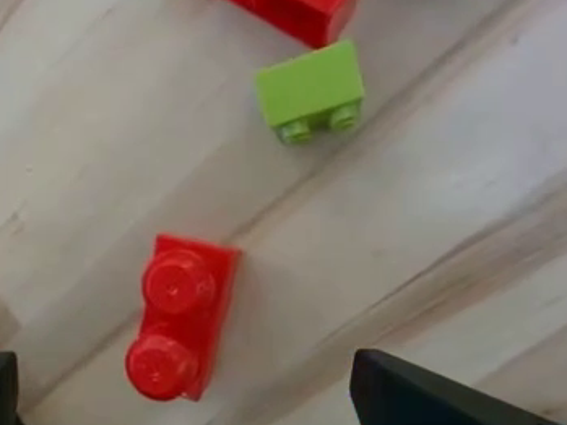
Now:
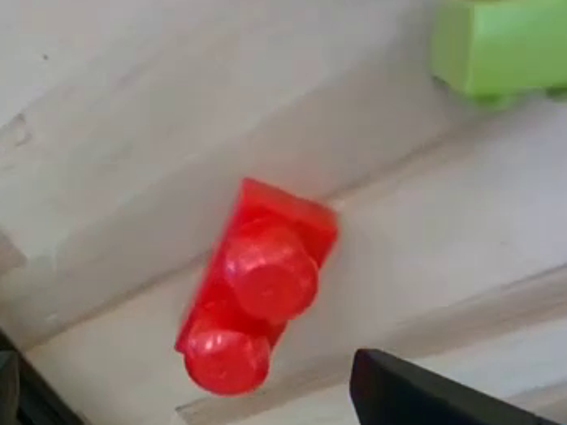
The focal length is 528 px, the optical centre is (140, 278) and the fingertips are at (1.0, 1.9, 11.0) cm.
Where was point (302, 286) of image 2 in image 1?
[201, 287]
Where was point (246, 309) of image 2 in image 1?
[157, 305]
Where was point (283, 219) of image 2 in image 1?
[185, 246]
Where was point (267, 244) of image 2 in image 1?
[167, 254]
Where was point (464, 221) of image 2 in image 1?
[339, 241]
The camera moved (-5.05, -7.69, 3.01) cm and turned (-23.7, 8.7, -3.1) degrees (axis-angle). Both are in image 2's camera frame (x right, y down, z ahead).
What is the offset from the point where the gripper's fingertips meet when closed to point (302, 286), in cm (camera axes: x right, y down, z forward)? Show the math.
In image 1: (201, 287)
Lens distortion: small
Without the rotation = (201, 287) rotated by (23.7, -8.7, 3.1) degrees = (127, 59)
Disparity in y = 59 - 286 = -227 px
Pixels from centre = 59 - 278 = -219 px
Depth = (focal length * move down - pixels from centre * move ahead) / disparity = (528 * (-7.69) - (-219) * 3.01) / (-227) = (-4060.32 - (-659.19)) / (-227) = -3401.13 / (-227) = 15.0 cm
Right of the camera = (x - centre x) * depth / focal length = (302 - 140) * 15.0 / 528 = 4.6 cm
Down from the camera = (y - centre y) * depth / focal length = (286 - 278) * 15.0 / 528 = 0.2 cm
From the fingertips = (right, down, depth) - fingertips = (4.6, 0.2, 15.0) - (1.0, 1.9, 11.0) = (3.6, -1.7, 4.0) cm
Would the fingertips close on that exact spot? no
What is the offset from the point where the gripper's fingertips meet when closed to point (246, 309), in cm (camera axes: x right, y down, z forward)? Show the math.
In image 1: (157, 305)
Lens distortion: small
Without the rotation = (157, 305) rotated by (23.7, -8.7, 3.1) degrees = (78, 75)
Disparity in y = 75 - 309 = -234 px
Pixels from centre = 75 - 278 = -203 px
Depth = (focal length * move down - pixels from centre * move ahead) / disparity = (528 * (-7.69) - (-203) * 3.01) / (-234) = (-4060.32 - (-611.03)) / (-234) = -3449.29 / (-234) = 14.7 cm
Right of the camera = (x - centre x) * depth / focal length = (246 - 140) * 14.7 / 528 = 3.0 cm
Down from the camera = (y - centre y) * depth / focal length = (309 - 278) * 14.7 / 528 = 0.9 cm
From the fingertips = (right, down, depth) - fingertips = (3.0, 0.9, 14.7) - (1.0, 1.9, 11.0) = (2.0, -1.0, 3.7) cm
Would the fingertips close on that exact spot? no
